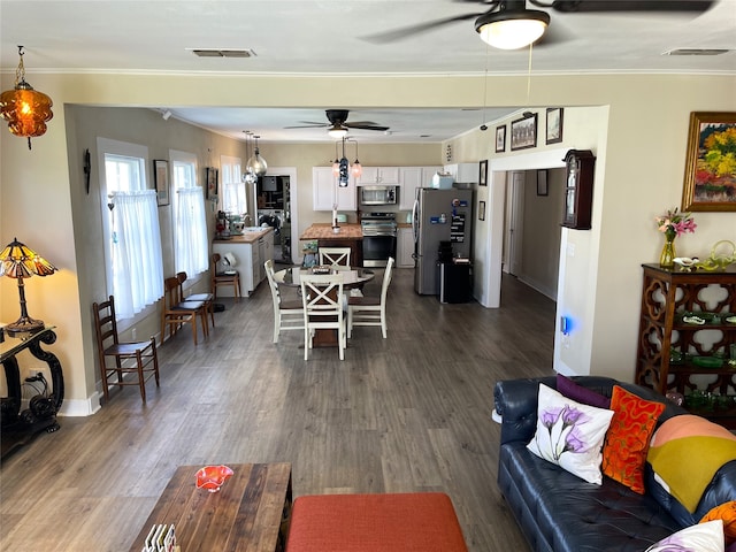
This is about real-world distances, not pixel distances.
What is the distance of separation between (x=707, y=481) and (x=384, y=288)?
4.01 m

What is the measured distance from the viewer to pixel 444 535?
2.12 m

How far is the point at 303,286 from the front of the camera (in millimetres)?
5223

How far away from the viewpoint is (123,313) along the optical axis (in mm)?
4887

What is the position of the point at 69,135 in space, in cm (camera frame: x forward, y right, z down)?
(381, -220, -104)

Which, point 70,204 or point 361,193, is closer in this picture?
point 70,204

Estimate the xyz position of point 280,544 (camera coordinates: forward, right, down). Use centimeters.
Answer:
(232, -40, 121)

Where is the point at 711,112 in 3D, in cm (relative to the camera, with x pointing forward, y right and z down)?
(393, 261, -125)

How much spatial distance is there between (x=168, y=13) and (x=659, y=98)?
3490mm

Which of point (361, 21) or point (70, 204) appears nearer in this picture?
point (361, 21)

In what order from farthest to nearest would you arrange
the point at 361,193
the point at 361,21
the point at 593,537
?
the point at 361,193 → the point at 361,21 → the point at 593,537

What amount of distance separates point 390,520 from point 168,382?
325cm

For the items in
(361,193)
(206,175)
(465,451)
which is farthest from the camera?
(361,193)

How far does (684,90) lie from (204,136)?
6260 mm

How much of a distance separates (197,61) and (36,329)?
87.0 inches

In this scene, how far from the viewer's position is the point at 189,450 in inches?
142

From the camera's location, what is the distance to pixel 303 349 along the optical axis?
5793mm

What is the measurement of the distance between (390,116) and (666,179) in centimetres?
345

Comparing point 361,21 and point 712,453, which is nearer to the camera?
point 712,453

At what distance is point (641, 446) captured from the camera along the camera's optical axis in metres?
2.40

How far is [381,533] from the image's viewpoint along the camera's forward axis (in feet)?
7.02

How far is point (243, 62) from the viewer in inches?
138

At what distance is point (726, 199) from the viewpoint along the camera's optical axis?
399 cm
